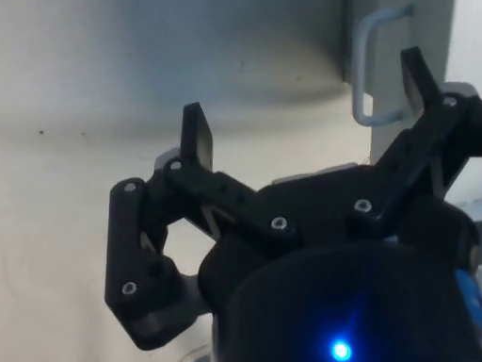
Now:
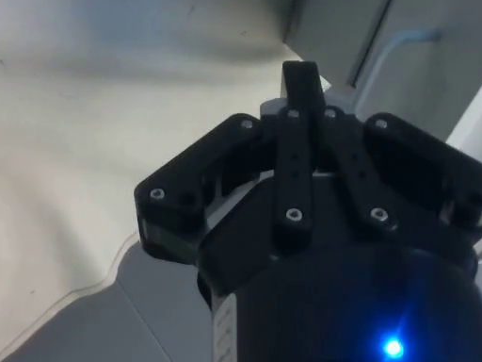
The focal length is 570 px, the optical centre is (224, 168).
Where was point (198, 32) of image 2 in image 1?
[253, 83]
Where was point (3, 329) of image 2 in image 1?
out of view
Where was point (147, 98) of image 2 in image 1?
[218, 151]
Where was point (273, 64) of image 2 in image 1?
[337, 101]
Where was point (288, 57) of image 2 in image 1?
[348, 93]
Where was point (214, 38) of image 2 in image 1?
[270, 86]
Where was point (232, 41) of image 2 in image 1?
[289, 86]
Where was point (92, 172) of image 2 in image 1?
[182, 227]
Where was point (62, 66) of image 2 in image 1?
[135, 130]
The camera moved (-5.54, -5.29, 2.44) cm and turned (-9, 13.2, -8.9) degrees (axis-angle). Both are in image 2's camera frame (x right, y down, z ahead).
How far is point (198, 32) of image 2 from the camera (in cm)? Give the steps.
Same point in image 1: (253, 83)
Lens distortion: small
With the camera's turn undone = (253, 83) rotated by (9, -13.2, 8.9) degrees = (140, -18)
Disparity in x = 140 − 198 = -58 px
Pixels from centre = 140 − 224 = -84 px
Depth = (focal length × move right − pixels from centre × move ahead) / disparity = (570 × (-5.54) − (-84) × 2.44) / (-58) = (-3157.8 − (-204.96)) / (-58) = -2952.84 / (-58) = 50.9 cm
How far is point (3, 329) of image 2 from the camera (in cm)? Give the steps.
Same point in image 1: out of view, so can't triangulate
Depth by eye ≈ 65.2 cm
